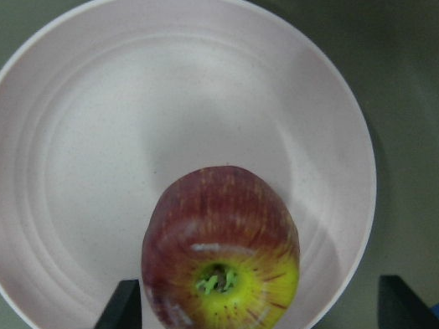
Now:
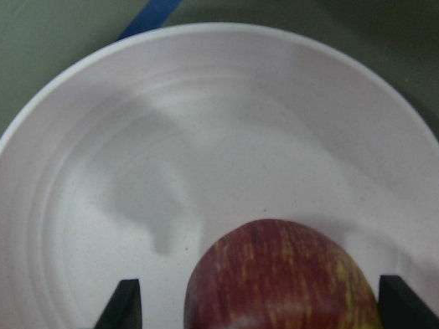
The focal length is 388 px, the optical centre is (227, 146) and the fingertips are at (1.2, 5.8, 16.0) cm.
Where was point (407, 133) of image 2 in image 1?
[354, 138]
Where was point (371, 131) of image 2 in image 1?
[328, 129]
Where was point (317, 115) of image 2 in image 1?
[294, 103]
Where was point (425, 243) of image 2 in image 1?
[338, 228]
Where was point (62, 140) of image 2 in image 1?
[89, 47]
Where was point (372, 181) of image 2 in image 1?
[316, 168]
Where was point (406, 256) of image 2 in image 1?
[321, 235]
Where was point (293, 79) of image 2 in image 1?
[286, 69]
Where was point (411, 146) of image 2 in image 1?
[353, 149]
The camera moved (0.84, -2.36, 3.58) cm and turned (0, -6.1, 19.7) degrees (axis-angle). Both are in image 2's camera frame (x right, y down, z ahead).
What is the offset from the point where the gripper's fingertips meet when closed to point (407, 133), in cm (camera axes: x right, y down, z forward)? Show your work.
Same point in image 1: (354, 138)
Lens distortion: small
Without the rotation = (354, 138) rotated by (0, 6.1, -19.7) degrees = (390, 86)
Parallax in y = 86 − 133 = -47 px
Pixels from centre = 86 − 146 = -60 px
Depth = (focal length × move down − pixels from centre × move ahead) ÷ parallax = (388 × (-2.36) − (-60) × 3.58) ÷ (-47) = (-915.68 − (-214.8)) ÷ (-47) = -700.88 ÷ (-47) = 14.9 cm
Right of the camera = (x − centre x) × depth ÷ focal length = (407 − 227) × 14.9 ÷ 388 = 6.9 cm
Down from the camera = (y − centre y) × depth ÷ focal length = (133 − 146) × 14.9 ÷ 388 = -0.5 cm
From the fingertips = (right, down, depth) − fingertips = (6.9, -0.5, 14.9) − (1.2, 5.8, 16.0) = (5.7, -6.3, -1.1) cm
Is that point where the fingertips would close? no
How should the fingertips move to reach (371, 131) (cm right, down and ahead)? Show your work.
Same point in image 1: (328, 129)
Lens distortion: small
Without the rotation = (328, 129) rotated by (0, 6.1, -19.7) degrees = (360, 87)
Parallax in y = 87 − 131 = -44 px
Pixels from centre = 87 − 146 = -59 px
Depth = (focal length × move down − pixels from centre × move ahead) ÷ parallax = (388 × (-2.36) − (-59) × 3.58) ÷ (-44) = (-915.68 − (-211.22)) ÷ (-44) = -704.46 ÷ (-44) = 16.0 cm
Right of the camera = (x − centre x) × depth ÷ focal length = (371 − 227) × 16.0 ÷ 388 = 5.9 cm
Down from the camera = (y − centre y) × depth ÷ focal length = (131 − 146) × 16.0 ÷ 388 = -0.6 cm
From the fingertips = (right, down, depth) − fingertips = (5.9, -0.6, 16.0) − (1.2, 5.8, 16.0) = (4.7, -6.4, 0.0) cm
Is that point where the fingertips would close? no
